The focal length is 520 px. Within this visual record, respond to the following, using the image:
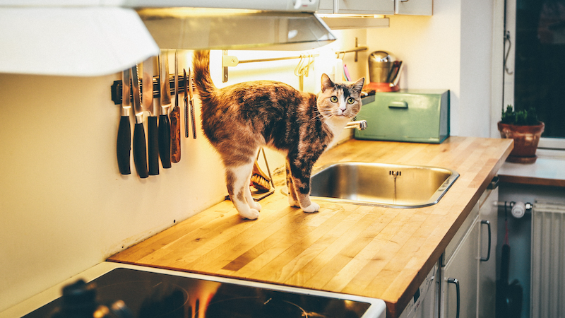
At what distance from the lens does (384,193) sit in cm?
226

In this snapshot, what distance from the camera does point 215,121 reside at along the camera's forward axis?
1477 millimetres

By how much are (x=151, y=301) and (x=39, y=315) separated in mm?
213

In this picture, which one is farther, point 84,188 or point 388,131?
point 388,131

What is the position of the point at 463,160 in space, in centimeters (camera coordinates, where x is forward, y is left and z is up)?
(227, -79, -1)

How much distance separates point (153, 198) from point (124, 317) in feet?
2.05

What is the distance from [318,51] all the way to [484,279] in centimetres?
130

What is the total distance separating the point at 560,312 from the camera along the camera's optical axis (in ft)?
8.78

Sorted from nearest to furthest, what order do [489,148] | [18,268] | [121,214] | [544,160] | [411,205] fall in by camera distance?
[18,268] < [121,214] < [411,205] < [489,148] < [544,160]

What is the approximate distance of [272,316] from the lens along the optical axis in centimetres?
100

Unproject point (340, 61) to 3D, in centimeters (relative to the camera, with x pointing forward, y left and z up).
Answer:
(239, -27, 45)

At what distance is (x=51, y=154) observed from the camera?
1112mm

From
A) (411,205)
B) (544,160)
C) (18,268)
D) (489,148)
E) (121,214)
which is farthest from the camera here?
(544,160)

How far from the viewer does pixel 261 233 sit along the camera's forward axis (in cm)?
146

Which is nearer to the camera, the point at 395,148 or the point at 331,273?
the point at 331,273

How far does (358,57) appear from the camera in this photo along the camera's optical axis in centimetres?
295

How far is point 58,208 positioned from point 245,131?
542 mm

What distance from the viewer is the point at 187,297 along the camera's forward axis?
1.10m

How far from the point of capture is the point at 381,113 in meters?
2.72

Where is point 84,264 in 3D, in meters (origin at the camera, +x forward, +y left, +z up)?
(1.23, 0.47, -0.25)

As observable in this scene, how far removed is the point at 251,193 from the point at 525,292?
6.50 ft

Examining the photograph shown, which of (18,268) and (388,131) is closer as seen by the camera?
(18,268)

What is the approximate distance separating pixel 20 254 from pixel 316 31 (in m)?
0.78
